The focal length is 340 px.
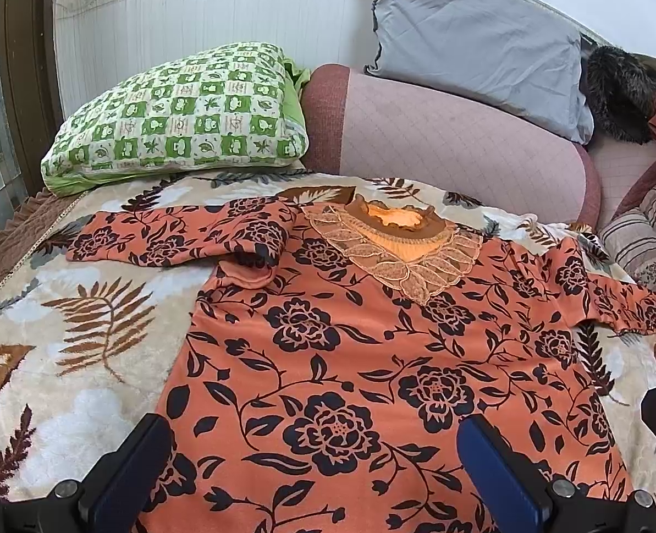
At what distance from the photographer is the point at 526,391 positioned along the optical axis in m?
0.288

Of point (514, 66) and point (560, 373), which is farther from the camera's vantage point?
point (514, 66)

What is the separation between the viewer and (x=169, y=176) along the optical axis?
22.37 inches

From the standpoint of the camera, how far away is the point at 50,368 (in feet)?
0.796

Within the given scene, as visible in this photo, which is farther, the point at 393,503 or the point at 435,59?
the point at 435,59

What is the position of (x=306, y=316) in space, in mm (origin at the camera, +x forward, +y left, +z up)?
(350, 22, -52)

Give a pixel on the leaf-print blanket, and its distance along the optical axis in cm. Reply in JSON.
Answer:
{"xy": [55, 360], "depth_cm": 25.2}

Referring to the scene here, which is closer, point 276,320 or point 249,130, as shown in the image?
point 276,320

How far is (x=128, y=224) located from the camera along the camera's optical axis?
1.472ft

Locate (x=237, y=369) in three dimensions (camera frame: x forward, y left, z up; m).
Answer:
(0.277, 0.079, -0.088)

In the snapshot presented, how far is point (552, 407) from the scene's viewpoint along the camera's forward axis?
275mm

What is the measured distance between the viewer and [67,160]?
0.451 meters

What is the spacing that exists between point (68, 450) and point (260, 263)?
0.286 metres

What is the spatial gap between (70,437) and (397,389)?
29.3cm

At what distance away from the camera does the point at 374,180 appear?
68.0 cm

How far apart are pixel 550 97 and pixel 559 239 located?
0.392m

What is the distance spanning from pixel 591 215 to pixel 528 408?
2.352 ft

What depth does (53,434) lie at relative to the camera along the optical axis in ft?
0.632
